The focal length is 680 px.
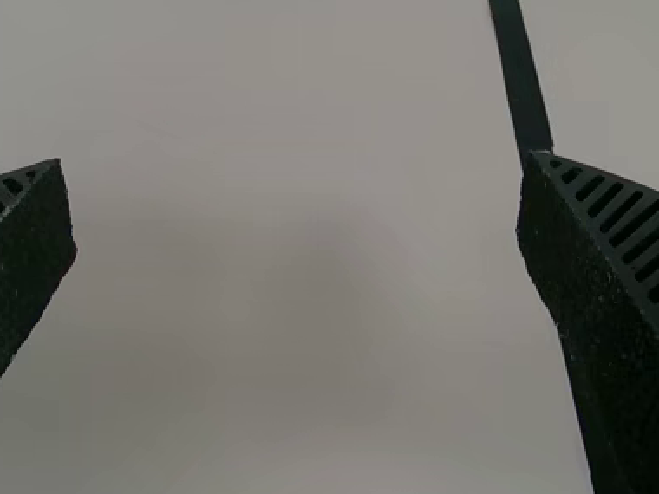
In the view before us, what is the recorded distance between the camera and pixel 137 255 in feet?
1.065

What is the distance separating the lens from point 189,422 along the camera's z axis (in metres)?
0.283

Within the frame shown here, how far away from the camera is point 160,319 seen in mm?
307

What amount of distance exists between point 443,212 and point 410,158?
0.037 m

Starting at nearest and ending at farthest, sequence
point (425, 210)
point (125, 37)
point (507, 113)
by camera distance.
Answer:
point (425, 210) < point (507, 113) < point (125, 37)

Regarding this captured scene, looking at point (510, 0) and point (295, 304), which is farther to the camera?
point (510, 0)

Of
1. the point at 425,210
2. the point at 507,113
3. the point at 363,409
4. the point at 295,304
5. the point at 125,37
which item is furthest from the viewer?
the point at 125,37

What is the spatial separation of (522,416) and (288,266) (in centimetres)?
12.1

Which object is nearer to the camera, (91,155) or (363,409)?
(363,409)

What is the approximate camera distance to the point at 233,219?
33.6 cm

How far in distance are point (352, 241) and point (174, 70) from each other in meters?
0.158

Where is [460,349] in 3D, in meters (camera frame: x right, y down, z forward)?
(0.057, 0.044, 0.299)

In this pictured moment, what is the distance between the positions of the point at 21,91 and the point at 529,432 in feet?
1.059

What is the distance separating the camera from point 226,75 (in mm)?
391

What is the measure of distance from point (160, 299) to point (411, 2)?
0.816 ft

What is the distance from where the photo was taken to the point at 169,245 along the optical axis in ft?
1.075

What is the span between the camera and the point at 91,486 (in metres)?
0.270

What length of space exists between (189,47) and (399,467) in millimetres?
268

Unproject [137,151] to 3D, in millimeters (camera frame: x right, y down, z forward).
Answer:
(-102, -51, 359)

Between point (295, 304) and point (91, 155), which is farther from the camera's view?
point (91, 155)

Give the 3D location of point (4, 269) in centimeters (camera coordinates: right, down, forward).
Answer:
(-4.7, 0.3, 9.9)

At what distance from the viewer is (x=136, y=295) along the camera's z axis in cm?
31.3

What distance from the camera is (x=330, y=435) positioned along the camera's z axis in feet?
0.918
